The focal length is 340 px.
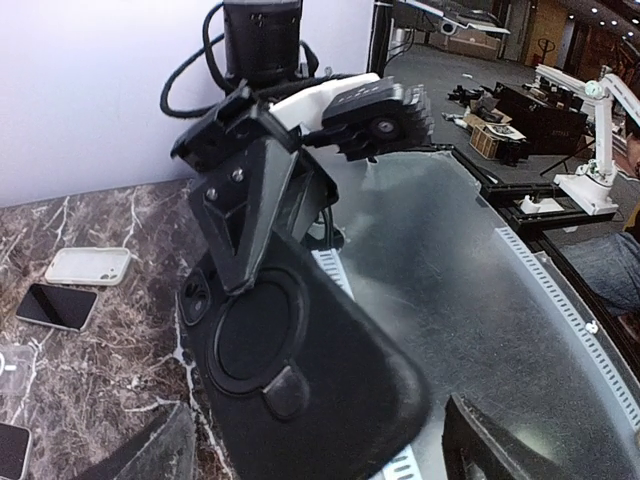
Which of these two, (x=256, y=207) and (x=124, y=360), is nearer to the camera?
(x=256, y=207)

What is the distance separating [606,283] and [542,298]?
36.1cm

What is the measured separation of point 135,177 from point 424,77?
4580 millimetres

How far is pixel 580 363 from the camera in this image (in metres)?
0.378

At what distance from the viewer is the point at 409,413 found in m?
0.079

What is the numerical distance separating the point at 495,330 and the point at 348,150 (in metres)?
0.386

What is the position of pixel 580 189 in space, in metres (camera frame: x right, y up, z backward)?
(0.672, 0.130, -0.670)

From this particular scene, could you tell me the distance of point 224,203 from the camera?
18.9cm

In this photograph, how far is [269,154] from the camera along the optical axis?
0.171m

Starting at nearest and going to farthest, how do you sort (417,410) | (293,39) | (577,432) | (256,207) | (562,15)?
(417,410), (256,207), (293,39), (577,432), (562,15)

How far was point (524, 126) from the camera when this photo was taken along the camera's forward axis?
2743mm

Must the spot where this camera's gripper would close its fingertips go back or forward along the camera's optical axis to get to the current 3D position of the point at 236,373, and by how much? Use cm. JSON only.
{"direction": "forward", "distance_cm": 3.3}

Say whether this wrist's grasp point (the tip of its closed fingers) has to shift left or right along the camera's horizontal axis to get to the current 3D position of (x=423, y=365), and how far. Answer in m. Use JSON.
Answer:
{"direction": "right", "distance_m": 0.135}

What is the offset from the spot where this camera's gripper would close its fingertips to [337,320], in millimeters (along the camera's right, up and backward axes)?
(6, 28, -17)

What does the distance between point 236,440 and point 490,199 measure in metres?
0.724

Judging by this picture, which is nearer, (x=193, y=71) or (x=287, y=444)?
(x=287, y=444)

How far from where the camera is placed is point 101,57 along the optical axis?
1.748 ft

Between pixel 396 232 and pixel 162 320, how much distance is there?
401mm

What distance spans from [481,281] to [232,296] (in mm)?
464

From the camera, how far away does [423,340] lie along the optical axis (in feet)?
1.369

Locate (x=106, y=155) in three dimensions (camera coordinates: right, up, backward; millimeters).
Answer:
(-471, 197, -675)

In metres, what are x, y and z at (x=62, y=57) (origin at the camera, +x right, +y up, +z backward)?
(-0.511, 0.377, -0.503)

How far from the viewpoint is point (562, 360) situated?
0.384 m

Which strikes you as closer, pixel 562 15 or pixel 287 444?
pixel 287 444

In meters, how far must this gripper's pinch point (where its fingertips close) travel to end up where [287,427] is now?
0.013

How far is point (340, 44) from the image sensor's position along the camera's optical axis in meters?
0.636

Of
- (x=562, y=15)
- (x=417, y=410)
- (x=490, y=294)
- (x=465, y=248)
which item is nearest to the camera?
(x=417, y=410)
